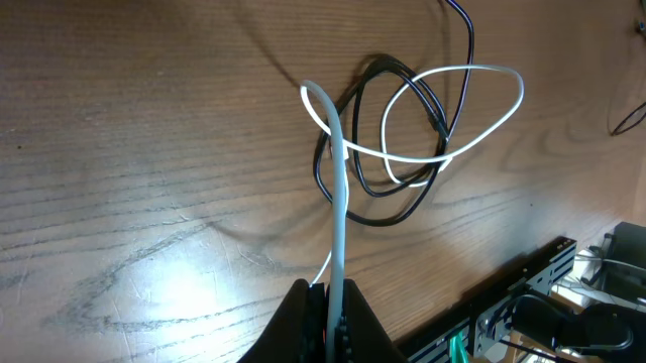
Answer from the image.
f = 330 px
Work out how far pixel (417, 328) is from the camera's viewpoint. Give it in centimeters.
38.6 centimeters
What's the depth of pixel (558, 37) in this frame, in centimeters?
42.7 centimeters
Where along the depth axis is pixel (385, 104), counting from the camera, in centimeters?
28.8 centimeters
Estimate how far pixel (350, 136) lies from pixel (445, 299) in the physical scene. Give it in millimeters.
261 millimeters
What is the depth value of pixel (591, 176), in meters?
0.591 meters
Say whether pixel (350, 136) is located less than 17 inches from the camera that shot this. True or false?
true
